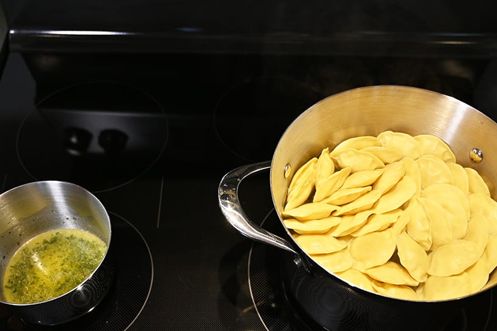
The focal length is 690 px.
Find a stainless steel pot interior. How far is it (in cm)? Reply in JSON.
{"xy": [422, 121], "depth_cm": 74.6}
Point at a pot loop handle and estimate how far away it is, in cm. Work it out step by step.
Location: (238, 212)
Edges: (226, 173), (305, 265)
Size in pixels = √((305 - 226)² + (265 - 173)²) = 121 px
True size ≈ 11.2 cm
Depth = focal length × true size / size in pixels = 690 × 11.2 / 121 = 63.9 cm
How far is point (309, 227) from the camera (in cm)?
68.0
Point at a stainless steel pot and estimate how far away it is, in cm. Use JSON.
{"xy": [410, 121], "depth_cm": 75.1}
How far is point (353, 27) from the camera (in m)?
0.930
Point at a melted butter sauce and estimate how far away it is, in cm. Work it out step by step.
Location: (51, 265)
Edges: (3, 290), (102, 239)
Size in pixels = √((102 - 3)² + (290 - 239)²) = 111 px
True size ≈ 11.9 cm
Depth = focal length × true size / size in pixels = 690 × 11.9 / 111 = 74.0 cm
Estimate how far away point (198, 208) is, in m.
0.801
